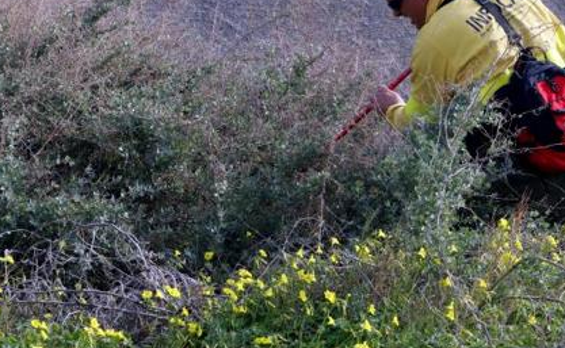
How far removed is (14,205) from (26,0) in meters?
3.63

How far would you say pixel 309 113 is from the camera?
48.9ft

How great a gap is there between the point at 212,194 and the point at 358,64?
4.15 meters

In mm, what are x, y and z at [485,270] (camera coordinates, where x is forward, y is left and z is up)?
(11120, -816, -386)

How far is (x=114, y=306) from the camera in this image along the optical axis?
1110cm

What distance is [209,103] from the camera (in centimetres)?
1469

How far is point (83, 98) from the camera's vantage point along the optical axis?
14.1 m

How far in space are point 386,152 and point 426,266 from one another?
106 inches

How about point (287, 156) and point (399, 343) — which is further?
point (287, 156)

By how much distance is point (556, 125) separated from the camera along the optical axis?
1255cm

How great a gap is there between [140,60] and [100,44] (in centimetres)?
39

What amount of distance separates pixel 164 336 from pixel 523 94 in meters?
2.65

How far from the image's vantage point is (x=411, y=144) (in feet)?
40.2

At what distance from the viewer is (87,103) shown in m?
14.1

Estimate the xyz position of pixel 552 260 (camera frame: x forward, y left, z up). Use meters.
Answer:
(11.07, -1.08, -0.35)

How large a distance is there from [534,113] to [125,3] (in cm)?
387

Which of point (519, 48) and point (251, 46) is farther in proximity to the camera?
point (251, 46)

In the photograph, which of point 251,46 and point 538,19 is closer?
point 538,19

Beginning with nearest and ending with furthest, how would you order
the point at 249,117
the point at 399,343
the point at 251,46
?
the point at 399,343 → the point at 249,117 → the point at 251,46

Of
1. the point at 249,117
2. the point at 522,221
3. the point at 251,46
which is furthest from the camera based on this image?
the point at 251,46

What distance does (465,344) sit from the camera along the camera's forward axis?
32.5 ft

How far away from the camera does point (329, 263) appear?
37.4ft

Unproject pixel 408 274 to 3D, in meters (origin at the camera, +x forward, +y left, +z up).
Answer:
(11.02, -0.50, -0.40)
